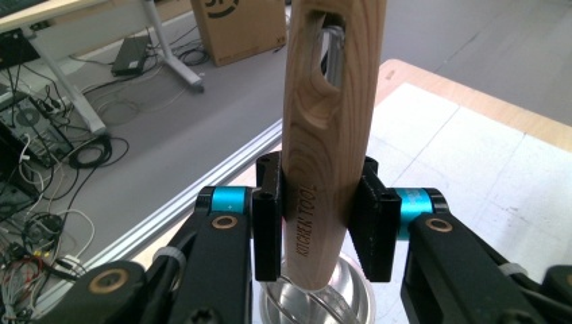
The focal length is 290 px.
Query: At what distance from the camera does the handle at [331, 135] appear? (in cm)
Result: Maybe 7.8 centimeters.
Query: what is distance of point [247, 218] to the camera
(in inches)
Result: Point [247, 218] sits about 2.9 inches away.
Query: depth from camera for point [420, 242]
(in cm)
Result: 6.7 centimeters.
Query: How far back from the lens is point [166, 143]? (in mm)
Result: Around 1483 millimeters.
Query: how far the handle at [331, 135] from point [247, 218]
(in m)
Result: Around 0.031 meters, point to point.
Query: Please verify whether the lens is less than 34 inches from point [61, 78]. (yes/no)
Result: no
